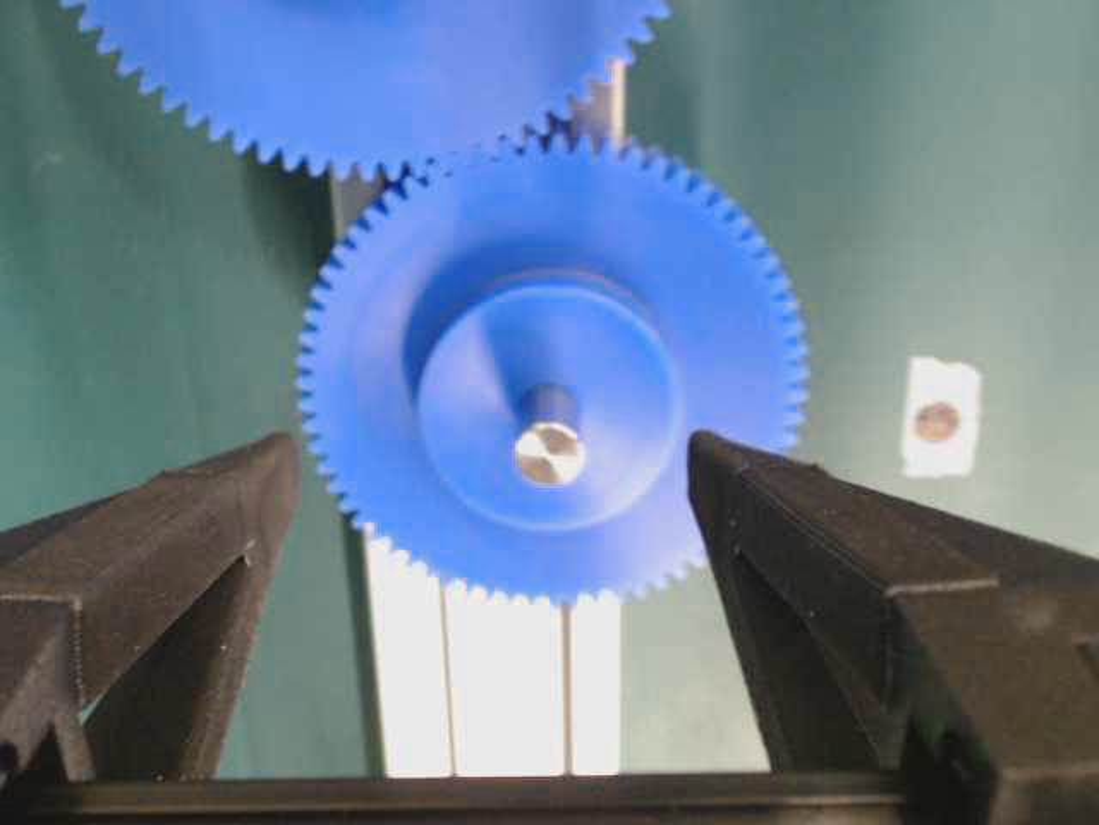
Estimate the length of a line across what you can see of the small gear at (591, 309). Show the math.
Actual size ~ 9.9 cm
Edge pixels: (409, 551), (694, 174)
Size in the image = sqrt((694 - 409)**2 + (551 - 174)**2) = 473 px
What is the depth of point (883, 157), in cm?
25.5
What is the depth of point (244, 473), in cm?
14.0
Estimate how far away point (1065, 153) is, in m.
0.253
